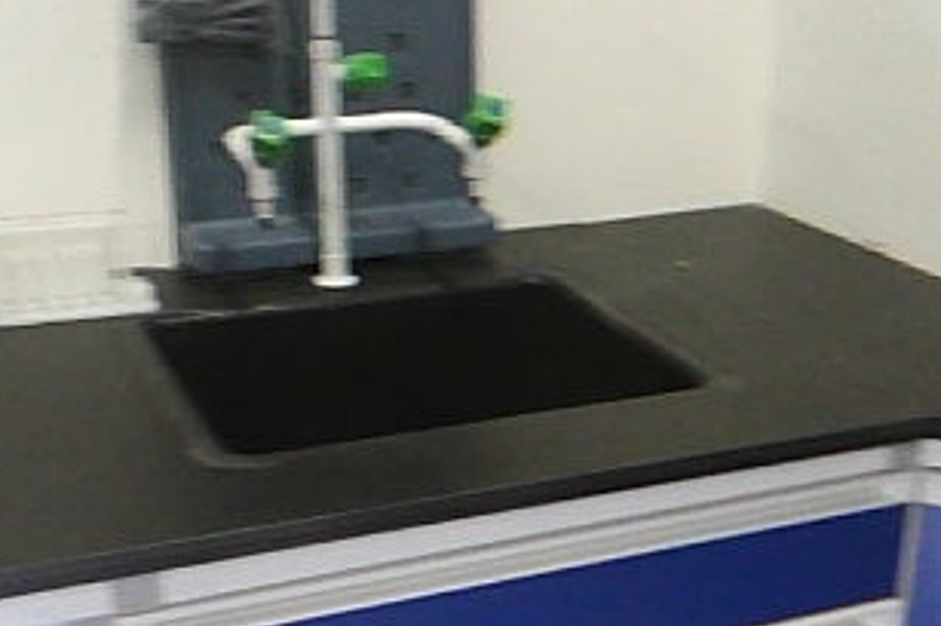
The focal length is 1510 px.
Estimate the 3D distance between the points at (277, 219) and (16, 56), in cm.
34.4
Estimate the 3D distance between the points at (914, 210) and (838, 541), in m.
0.53
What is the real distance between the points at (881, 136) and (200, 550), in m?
1.07
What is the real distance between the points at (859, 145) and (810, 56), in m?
0.13
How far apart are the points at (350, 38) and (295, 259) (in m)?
0.28
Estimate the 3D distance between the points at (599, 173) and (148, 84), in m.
0.61
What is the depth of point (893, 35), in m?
1.79
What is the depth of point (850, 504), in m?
1.47
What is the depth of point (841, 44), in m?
1.87
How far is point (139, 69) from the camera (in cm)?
174.6
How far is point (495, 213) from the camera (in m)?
1.97
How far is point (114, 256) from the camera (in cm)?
181.5
